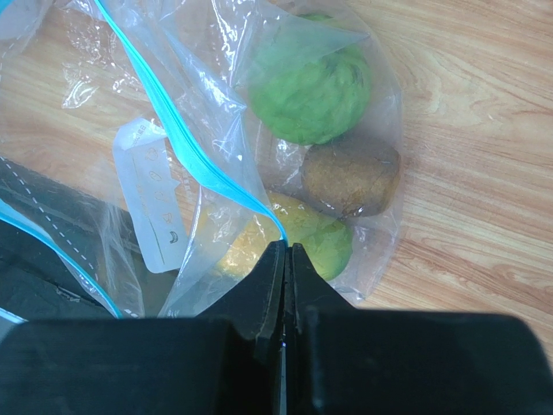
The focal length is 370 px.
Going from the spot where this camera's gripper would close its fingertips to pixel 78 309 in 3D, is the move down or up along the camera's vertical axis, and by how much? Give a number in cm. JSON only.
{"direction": "down", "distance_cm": 8.4}

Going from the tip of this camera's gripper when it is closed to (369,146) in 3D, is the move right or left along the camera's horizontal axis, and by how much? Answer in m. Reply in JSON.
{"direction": "right", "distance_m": 0.066}

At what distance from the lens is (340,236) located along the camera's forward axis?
28.1cm

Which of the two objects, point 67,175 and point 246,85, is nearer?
point 246,85

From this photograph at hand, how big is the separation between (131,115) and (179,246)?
11.8cm

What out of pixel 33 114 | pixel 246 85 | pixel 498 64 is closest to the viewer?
pixel 498 64

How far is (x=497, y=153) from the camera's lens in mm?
252

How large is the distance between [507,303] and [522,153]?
11.3cm

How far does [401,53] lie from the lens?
0.818 feet

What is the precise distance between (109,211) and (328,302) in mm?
300

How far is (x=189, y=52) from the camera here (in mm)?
292

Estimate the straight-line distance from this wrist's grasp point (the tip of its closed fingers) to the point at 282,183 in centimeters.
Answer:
14.6

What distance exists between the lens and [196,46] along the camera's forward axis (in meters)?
0.291

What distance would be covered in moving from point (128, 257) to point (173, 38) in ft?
0.640

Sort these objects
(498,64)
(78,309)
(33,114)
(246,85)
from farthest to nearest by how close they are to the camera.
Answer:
(78,309) → (33,114) → (246,85) → (498,64)

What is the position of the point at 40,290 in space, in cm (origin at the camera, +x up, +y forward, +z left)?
(-8.3, 37.3, 23.6)

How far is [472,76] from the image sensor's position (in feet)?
0.798

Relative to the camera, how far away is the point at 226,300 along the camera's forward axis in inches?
3.49

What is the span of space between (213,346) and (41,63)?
36.7 centimetres

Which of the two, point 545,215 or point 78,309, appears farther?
point 78,309

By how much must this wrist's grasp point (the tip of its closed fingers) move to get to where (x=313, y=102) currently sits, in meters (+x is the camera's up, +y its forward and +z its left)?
(0.090, 0.109, -0.024)

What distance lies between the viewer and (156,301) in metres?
0.348

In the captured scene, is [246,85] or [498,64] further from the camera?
[246,85]

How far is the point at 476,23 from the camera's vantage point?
0.235 metres

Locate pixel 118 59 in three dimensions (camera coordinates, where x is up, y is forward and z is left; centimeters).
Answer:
(12.0, 30.1, 12.8)

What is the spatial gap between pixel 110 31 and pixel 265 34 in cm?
12.8

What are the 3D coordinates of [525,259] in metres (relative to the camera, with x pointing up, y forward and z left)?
(-0.038, 0.265, -0.181)
